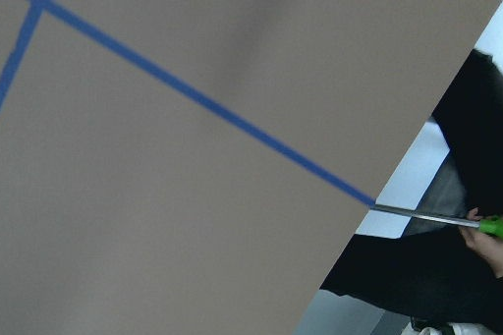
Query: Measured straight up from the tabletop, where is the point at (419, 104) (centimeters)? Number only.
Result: 0.0
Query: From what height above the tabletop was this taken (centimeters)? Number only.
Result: 42.9
